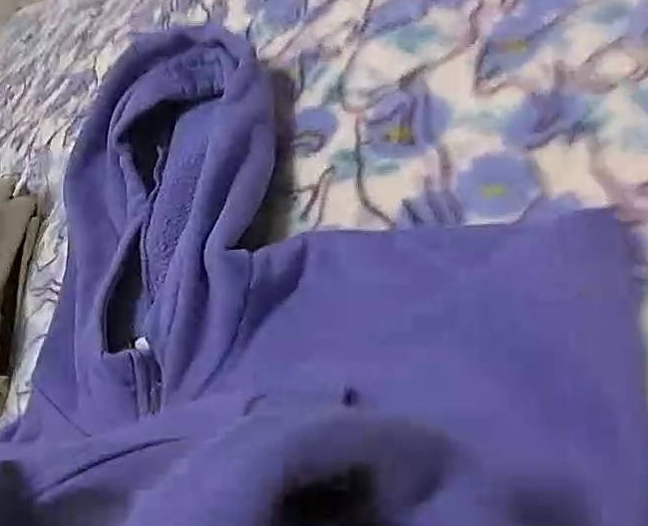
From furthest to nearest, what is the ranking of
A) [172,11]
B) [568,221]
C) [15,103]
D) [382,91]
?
[15,103] → [172,11] → [382,91] → [568,221]

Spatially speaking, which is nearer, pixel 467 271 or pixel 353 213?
pixel 467 271

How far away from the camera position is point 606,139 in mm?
278

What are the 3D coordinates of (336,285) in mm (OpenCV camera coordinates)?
(6, 11, 315)

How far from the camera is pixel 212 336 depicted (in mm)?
343

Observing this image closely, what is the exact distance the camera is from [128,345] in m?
0.394

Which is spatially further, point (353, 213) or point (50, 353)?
point (50, 353)

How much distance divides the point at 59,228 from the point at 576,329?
495 mm

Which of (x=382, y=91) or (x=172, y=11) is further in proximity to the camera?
(x=172, y=11)

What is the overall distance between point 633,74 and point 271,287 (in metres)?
0.231

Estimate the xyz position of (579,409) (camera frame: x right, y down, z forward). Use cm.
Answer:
(9.9, 5.1, 21.2)

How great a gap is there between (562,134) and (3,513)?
29.6cm

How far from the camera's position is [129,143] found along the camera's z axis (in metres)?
0.456

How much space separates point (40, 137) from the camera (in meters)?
0.686

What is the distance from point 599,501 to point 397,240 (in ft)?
0.526

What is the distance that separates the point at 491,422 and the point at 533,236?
3.29 inches

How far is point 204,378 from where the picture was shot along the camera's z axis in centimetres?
34.0

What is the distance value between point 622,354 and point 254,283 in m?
0.197

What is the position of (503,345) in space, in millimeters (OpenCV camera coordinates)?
(75, 32, 244)

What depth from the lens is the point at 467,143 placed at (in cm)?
33.0

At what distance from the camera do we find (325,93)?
0.414 metres

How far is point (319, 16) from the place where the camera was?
0.457m

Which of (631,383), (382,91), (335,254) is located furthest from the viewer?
(382,91)
